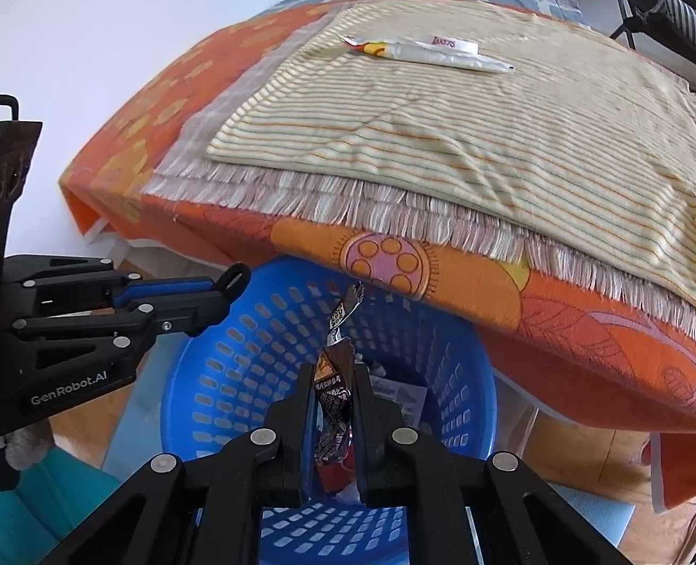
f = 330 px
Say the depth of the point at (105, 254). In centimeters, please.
Somewhere near 68.2 cm.
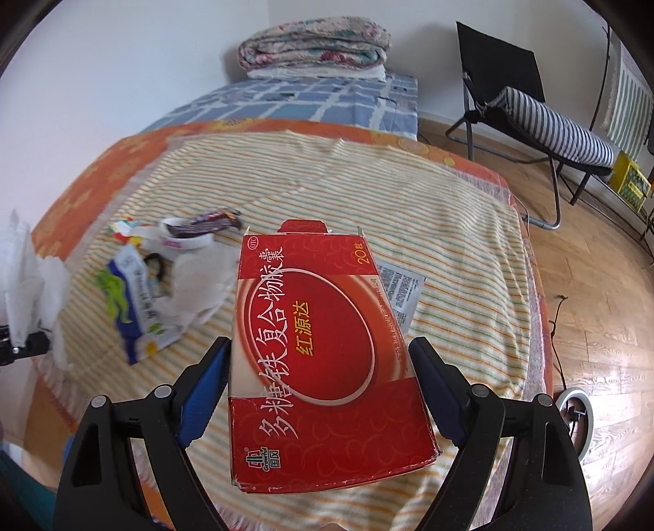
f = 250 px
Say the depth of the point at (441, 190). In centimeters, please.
Somewhere near 30.0 cm.
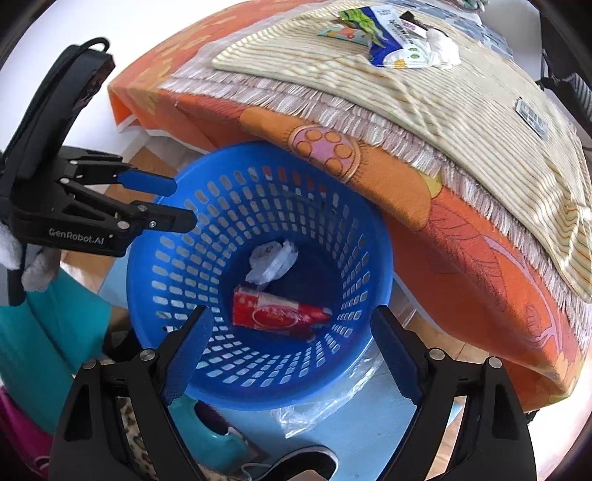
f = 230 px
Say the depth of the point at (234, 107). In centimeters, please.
Somewhere near 16.7 cm.
